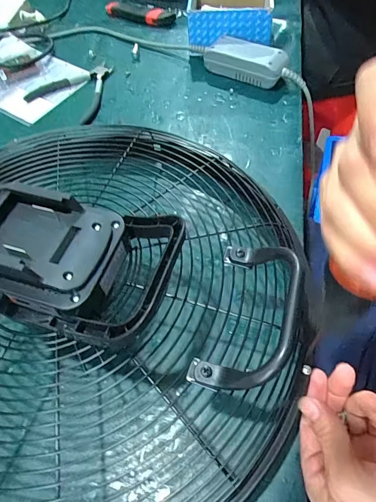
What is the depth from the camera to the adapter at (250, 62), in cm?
56.2
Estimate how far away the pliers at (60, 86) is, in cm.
56.9
